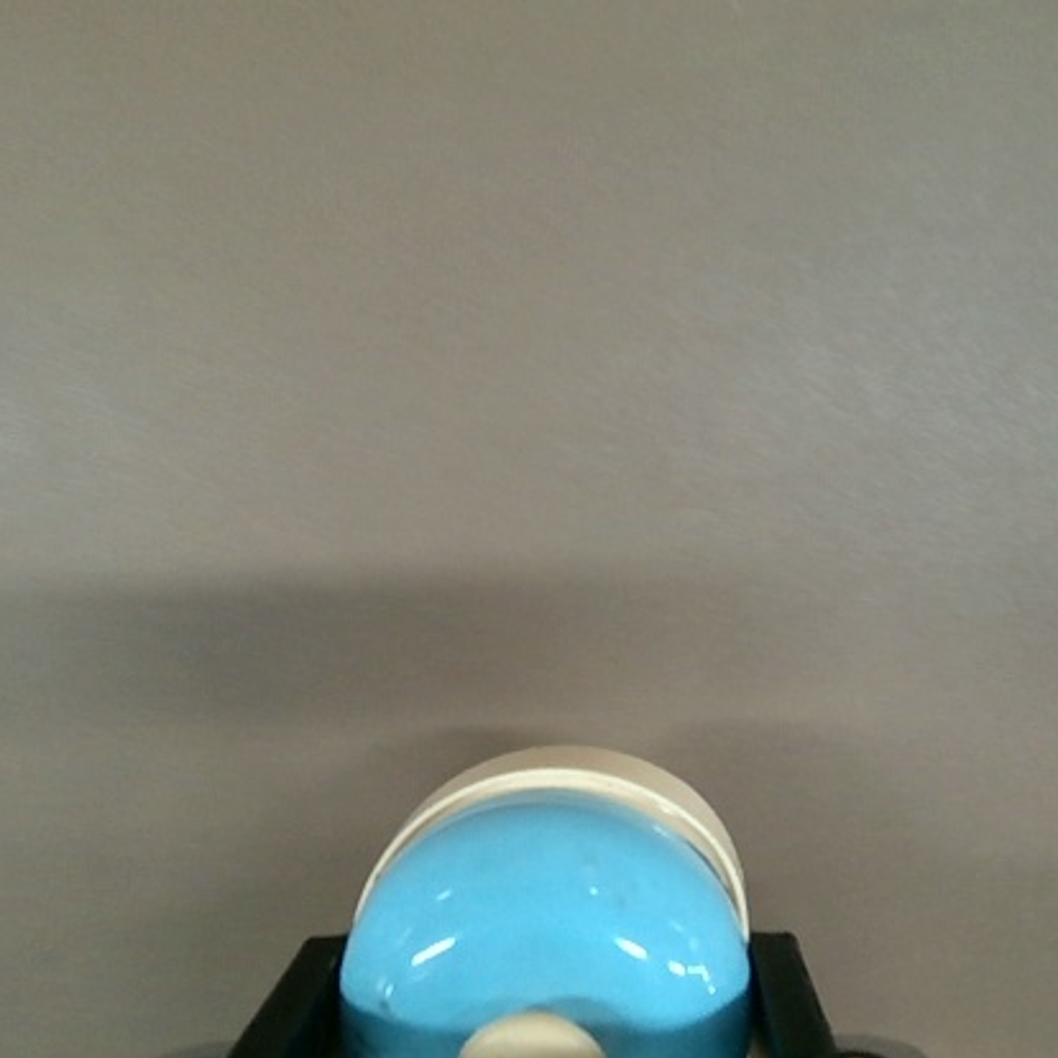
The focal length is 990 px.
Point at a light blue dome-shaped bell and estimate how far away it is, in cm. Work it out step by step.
Location: (548, 959)
Edge pixels: (341, 982), (747, 982)
Size in the image = 747 − 341 = 406 px
Real size ≈ 5.4 cm
Distance = focal length × real size / size in the image = 990 × 5.4 / 406 = 13.2 cm
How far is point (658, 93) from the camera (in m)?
0.19
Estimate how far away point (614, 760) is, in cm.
15.7
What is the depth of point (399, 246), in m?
0.20
